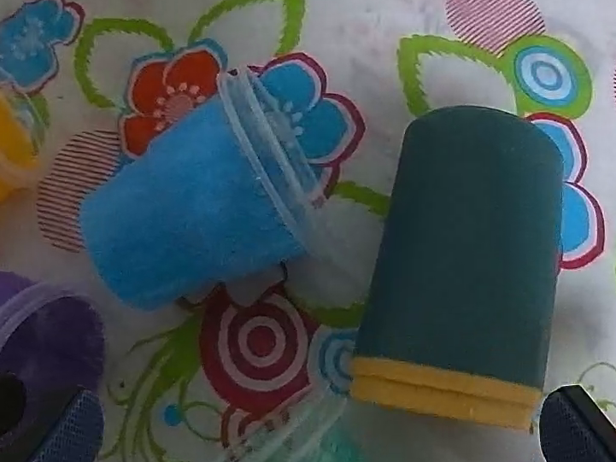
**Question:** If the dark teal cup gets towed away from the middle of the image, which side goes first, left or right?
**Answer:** right

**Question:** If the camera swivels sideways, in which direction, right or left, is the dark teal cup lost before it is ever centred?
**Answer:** left

